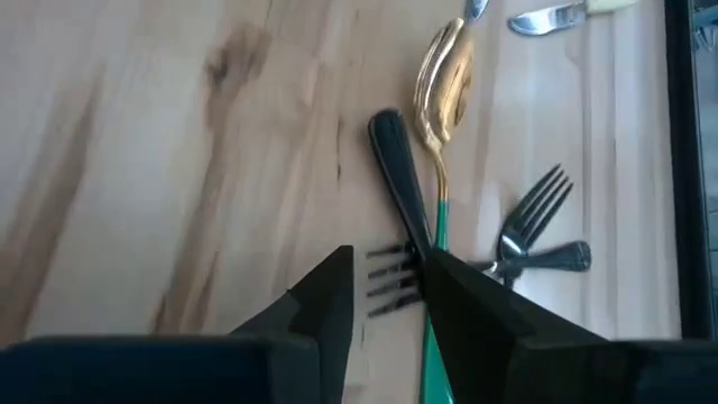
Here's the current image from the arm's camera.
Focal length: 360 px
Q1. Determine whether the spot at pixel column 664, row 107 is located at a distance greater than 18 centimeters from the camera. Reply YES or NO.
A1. YES.

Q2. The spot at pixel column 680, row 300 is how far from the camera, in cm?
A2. 34.5

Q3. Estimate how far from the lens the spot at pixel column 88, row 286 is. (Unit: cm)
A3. 9.1

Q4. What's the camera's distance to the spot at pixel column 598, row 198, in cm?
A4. 26.6

